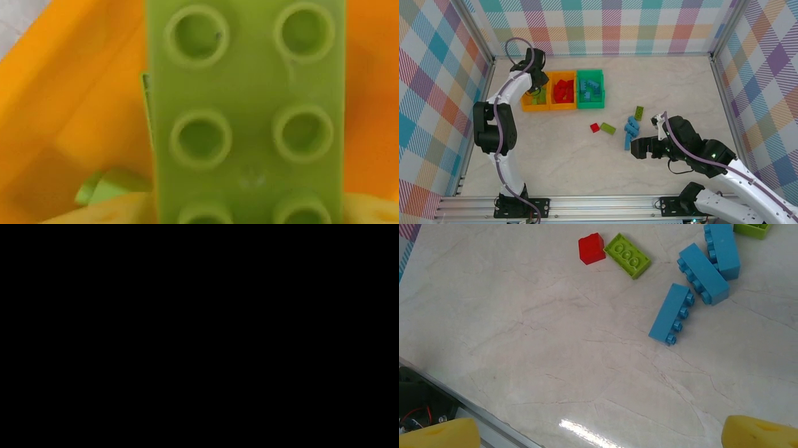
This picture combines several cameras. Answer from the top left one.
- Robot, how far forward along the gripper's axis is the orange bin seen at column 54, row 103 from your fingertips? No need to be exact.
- 6 centimetres ahead.
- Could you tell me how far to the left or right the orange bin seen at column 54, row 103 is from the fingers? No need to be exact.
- For the orange bin seen at column 54, row 103: 6 centimetres to the left.
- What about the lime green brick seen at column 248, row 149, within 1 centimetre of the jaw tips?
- nope
